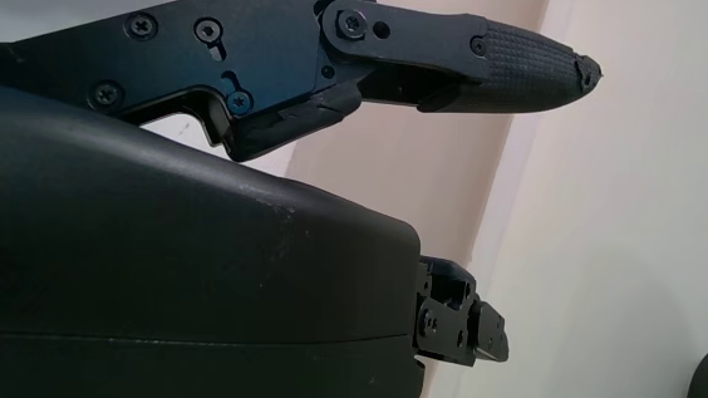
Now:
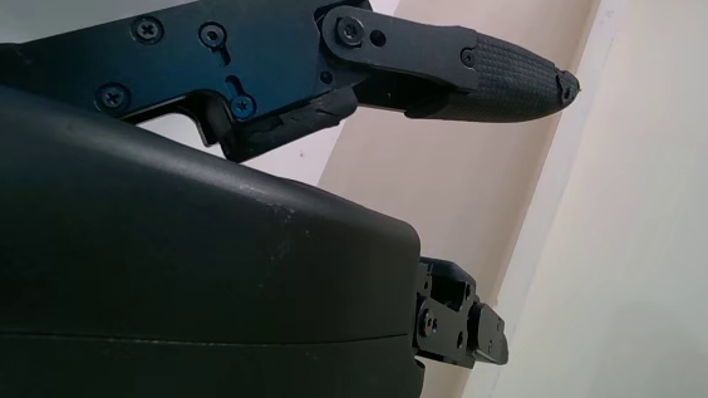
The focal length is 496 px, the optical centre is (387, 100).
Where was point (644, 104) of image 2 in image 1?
[610, 60]
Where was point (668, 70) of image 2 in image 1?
[632, 25]
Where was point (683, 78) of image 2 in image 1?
[646, 32]
